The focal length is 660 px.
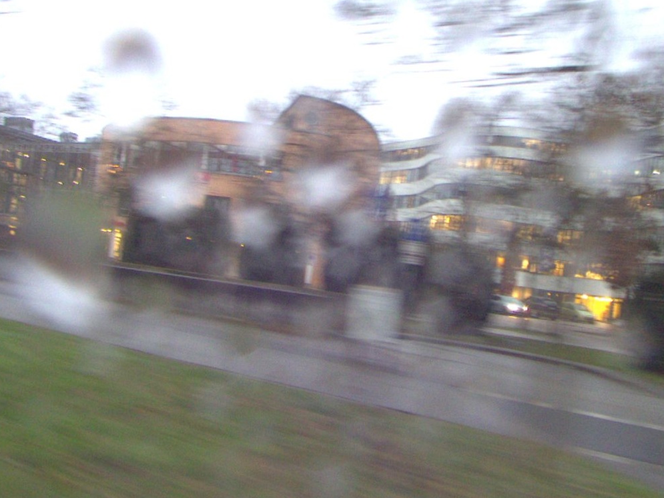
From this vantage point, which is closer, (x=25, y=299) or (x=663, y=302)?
(x=663, y=302)

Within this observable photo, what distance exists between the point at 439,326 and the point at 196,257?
9.22m

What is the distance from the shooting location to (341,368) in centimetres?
1012

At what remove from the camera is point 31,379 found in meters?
6.61

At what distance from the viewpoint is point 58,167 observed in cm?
2744

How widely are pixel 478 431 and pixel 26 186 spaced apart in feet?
80.5

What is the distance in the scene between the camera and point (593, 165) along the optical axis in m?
5.28

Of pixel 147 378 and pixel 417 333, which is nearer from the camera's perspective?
pixel 147 378

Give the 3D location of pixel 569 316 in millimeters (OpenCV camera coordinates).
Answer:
(1893, 518, 5210)

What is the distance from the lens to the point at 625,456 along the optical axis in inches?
256

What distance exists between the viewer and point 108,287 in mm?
17066

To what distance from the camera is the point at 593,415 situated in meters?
8.52

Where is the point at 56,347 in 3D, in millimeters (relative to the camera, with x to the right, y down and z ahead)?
(-3614, 1248, 8579)

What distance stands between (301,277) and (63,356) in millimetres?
14074

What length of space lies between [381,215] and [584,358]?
6451 mm

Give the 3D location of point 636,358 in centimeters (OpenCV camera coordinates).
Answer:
(640, 221, 1367)

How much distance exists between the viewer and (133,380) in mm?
7209

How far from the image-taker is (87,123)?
23419mm

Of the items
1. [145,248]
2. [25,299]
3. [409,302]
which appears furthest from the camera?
[145,248]

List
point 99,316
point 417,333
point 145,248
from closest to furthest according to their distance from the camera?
point 99,316 → point 417,333 → point 145,248

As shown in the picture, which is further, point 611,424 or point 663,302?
point 663,302

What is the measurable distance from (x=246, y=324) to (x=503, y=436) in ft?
28.9

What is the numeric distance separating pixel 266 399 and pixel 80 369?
2304 mm
